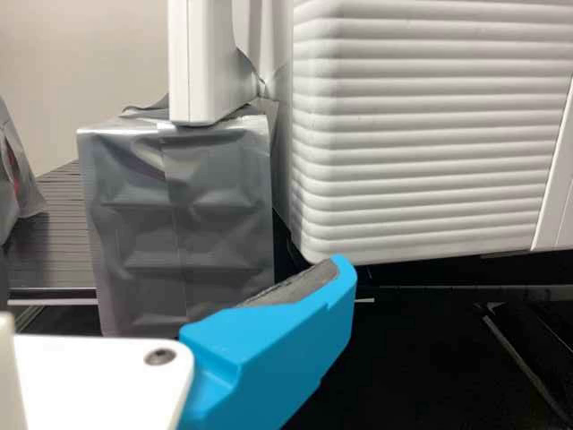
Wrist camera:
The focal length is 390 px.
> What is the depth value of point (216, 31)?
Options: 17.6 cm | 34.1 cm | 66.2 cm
17.6 cm
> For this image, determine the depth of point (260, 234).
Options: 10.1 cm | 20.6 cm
20.6 cm
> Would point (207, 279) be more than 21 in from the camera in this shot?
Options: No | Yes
No
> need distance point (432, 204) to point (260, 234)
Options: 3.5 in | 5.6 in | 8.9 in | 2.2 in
3.5 in
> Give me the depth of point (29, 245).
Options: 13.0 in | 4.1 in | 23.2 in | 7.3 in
13.0 in
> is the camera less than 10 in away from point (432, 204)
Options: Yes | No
Yes
